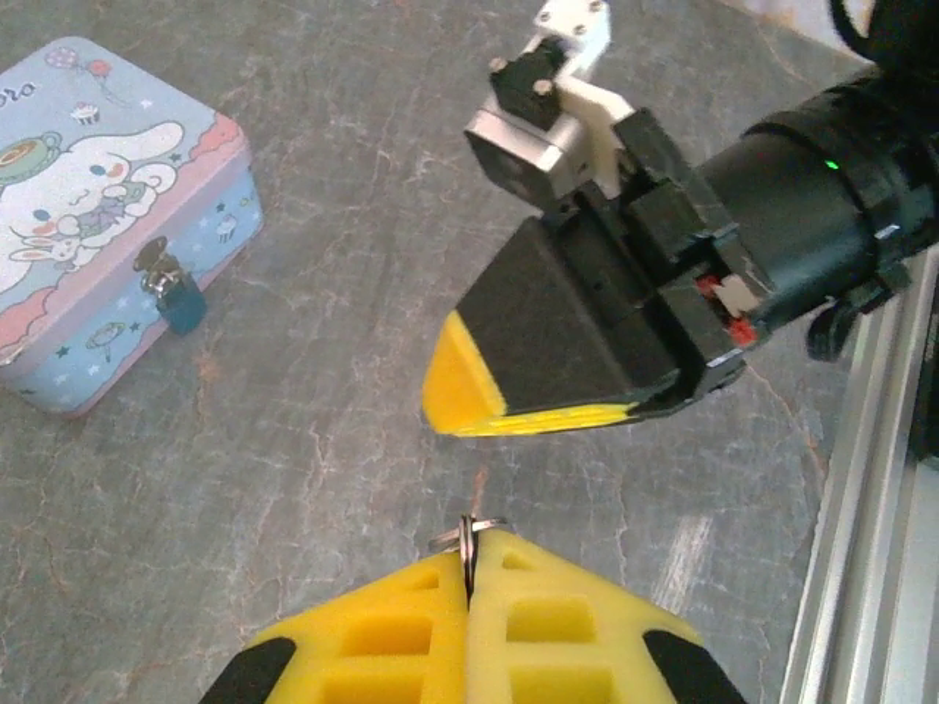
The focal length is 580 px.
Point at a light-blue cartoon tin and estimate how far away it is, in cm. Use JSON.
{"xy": [128, 197], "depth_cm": 28.4}
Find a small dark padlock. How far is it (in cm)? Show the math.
Position in the image: (181, 301)
Edge pixels: (155, 296), (188, 274)
Size in the image = √((188 - 155)² + (296 - 274)²) = 40 px
Physical size ≈ 2.1 cm
Distance = focal length · physical size / size in the image = 580 · 2.1 / 40 = 30.4 cm
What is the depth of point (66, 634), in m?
0.266
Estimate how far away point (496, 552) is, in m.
0.086
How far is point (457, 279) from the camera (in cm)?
37.9
